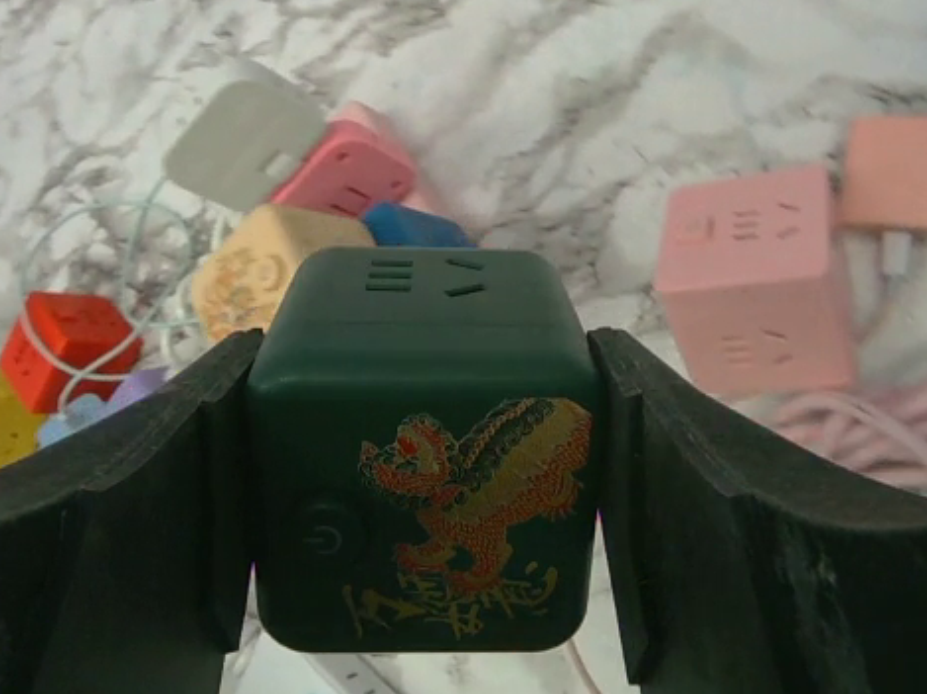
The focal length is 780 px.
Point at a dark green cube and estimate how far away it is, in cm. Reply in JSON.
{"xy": [427, 410], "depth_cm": 11.4}
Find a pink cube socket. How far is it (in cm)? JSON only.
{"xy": [752, 283], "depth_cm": 25.7}
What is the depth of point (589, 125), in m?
0.383
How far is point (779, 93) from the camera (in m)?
0.338
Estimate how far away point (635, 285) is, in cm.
36.1
